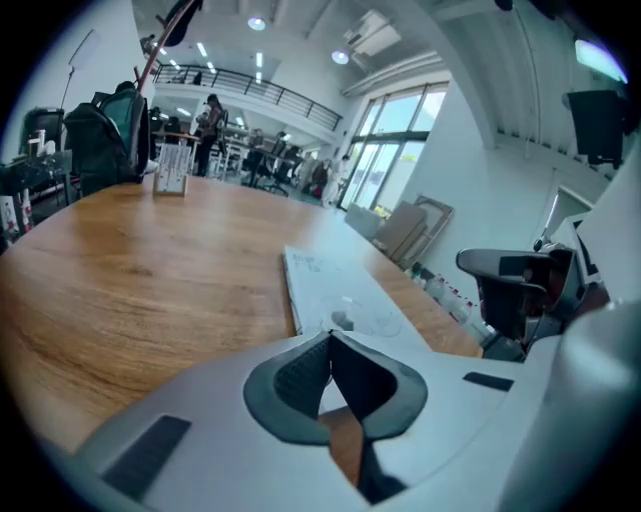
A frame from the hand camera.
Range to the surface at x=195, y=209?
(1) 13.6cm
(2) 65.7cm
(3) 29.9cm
(3)
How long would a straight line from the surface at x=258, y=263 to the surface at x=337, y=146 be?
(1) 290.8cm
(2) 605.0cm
(2)
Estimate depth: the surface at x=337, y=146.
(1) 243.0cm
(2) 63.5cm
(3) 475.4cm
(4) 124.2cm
(3)
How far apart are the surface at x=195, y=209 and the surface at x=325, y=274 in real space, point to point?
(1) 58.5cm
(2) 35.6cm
(2)
